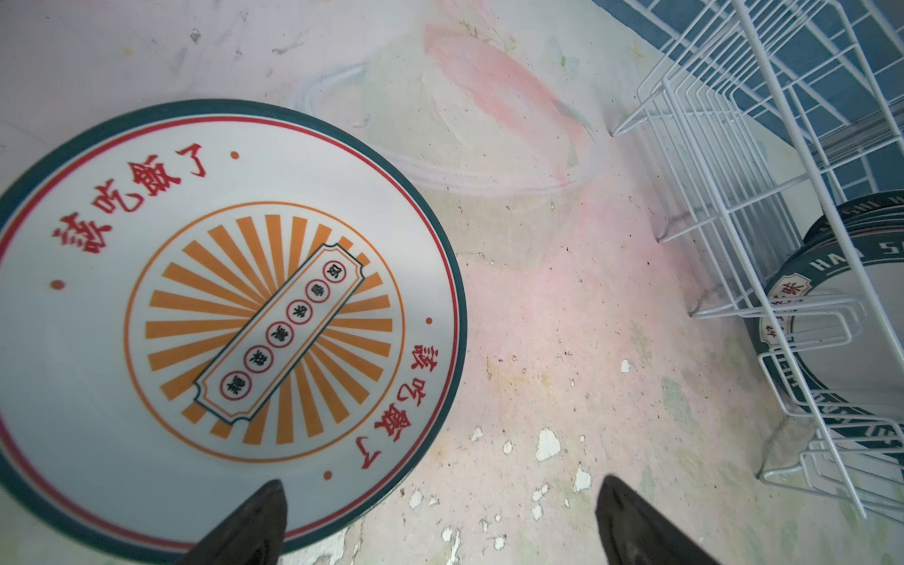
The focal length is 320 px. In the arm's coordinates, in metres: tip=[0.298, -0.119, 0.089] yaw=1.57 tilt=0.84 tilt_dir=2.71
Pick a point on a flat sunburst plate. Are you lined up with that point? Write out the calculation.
Flat sunburst plate: at (220, 318)
Where the gripper would land if it went straight down: (389, 466)
Offset right in the image ≈ -0.071 m
Offset up in the image ≈ 0.058 m
Image right, in the arm's axes = (cos(yaw), sin(yaw)) = (cos(1.57), sin(1.57)) = (0.001, 1.000)
Image up, in the arm's axes = (-sin(yaw), cos(yaw)) = (-1.000, 0.001)
Move = offset right × image right + offset up × image up = -0.071 × (0.001, 1.000) + 0.058 × (-1.000, 0.001) = (-0.058, -0.071) m
Goal = tip + move = (0.298, -0.119) + (-0.058, -0.071) = (0.240, -0.190) m
Length of the move = √((-0.058)² + (-0.071)²) = 0.092 m
Lined up (within 0.02 m)? 0.092 ≥ 0.02, so no
